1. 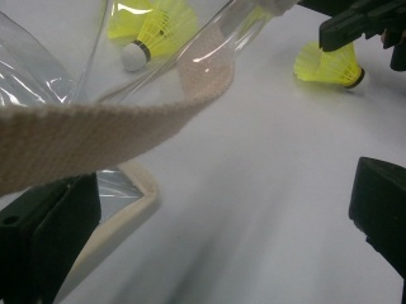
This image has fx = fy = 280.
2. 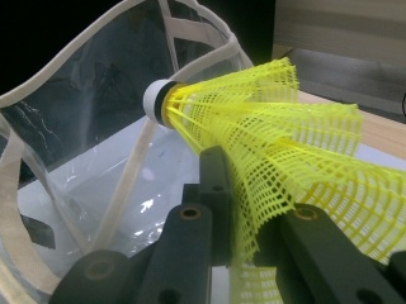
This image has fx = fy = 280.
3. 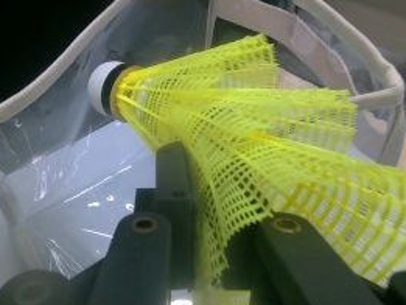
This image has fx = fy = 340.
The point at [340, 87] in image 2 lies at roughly 1.555 meters from the camera.
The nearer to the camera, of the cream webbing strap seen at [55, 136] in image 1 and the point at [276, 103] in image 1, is the cream webbing strap seen at [55, 136] in image 1.
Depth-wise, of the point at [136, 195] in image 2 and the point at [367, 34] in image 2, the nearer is the point at [136, 195] in image 2.
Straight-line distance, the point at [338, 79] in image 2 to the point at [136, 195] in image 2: 1.597 meters.
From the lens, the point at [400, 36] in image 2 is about 1.184 meters away.
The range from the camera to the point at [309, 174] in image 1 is 0.219 meters.
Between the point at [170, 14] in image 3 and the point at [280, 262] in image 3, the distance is 0.257 meters.
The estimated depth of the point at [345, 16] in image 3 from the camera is 1.446 meters.
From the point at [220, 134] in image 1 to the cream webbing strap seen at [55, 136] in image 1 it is 0.194 meters.
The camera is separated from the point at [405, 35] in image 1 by 0.279 meters.
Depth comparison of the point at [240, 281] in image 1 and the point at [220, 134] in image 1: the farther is the point at [220, 134] in image 1.
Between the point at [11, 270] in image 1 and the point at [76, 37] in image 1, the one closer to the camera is the point at [11, 270] in image 1.
